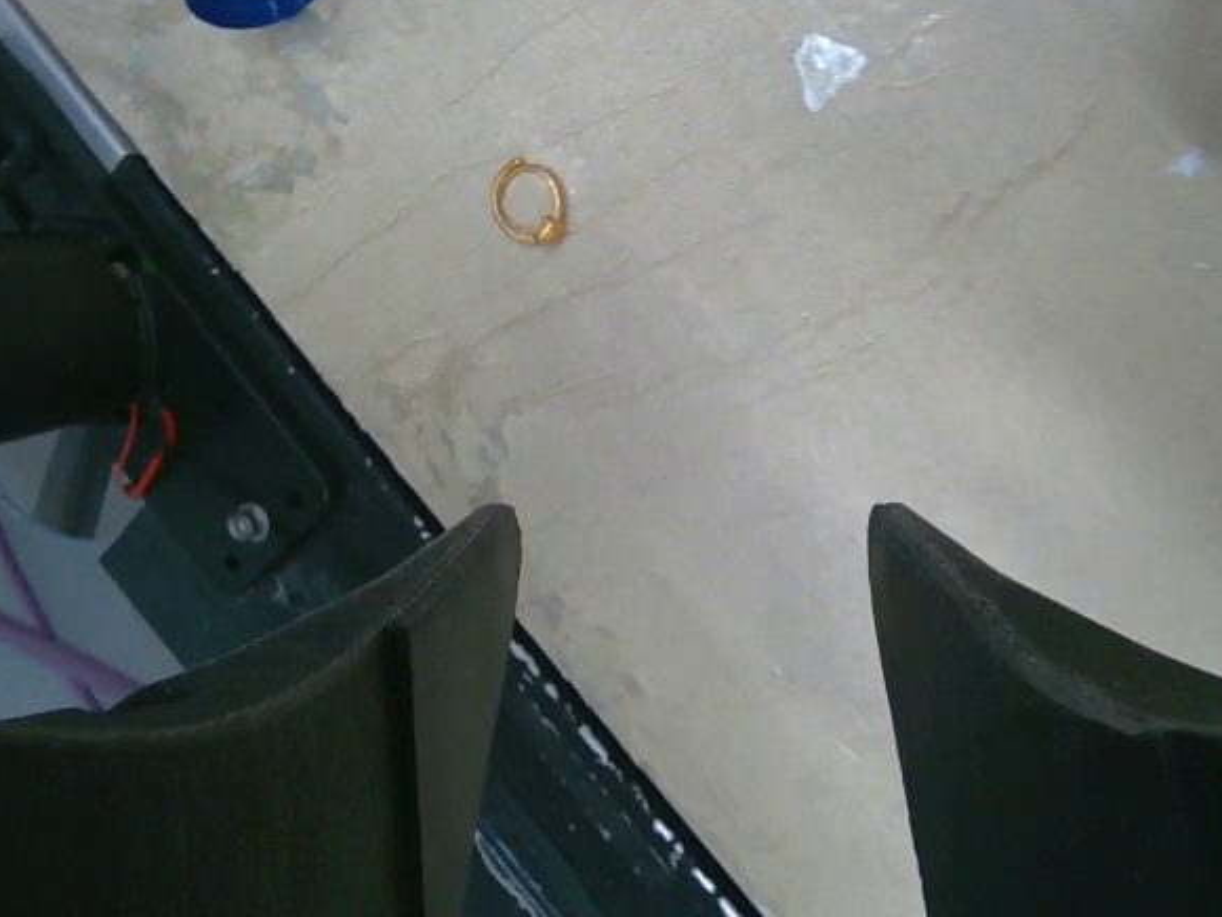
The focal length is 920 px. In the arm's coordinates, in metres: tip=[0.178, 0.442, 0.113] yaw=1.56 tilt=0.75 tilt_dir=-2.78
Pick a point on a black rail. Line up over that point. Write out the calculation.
Black rail: at (192, 434)
Where the gripper would land: (817, 407)
Gap right in the image: about -0.208 m
Gap up in the image: about -0.019 m
Image right, in the arm's axes = (cos(yaw), sin(yaw)) = (cos(1.56), sin(1.56)) = (0.011, 1.000)
Image up, in the arm's axes = (-sin(yaw), cos(yaw)) = (-1.000, 0.011)
Move = gap right * image right + gap up * image up = -0.208 * (0.011, 1.000) + (-0.019) * (-1.000, 0.011) = (0.017, -0.208) m
New position = tip + move = (0.178, 0.442) + (0.017, -0.208) = (0.195, 0.234) m
Length of the move = sqrt(0.017^2 + (-0.208)^2) = 0.209 m
Lined up before moving (within 0.02 m)? 0.209 >= 0.02, so no
